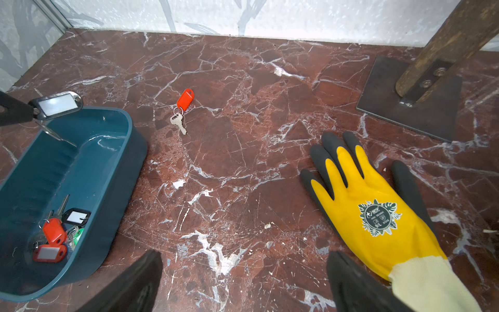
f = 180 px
Estimate the camera-relative 3D coordinates of the red tag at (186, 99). Units: mm. Axes: x right, y down, z forward. [-117, -110, 356]
Taking the camera as the origin, where is the yellow glove? Express it as x, y, z in mm along x right, y down, z forward. [172, 84, 211]
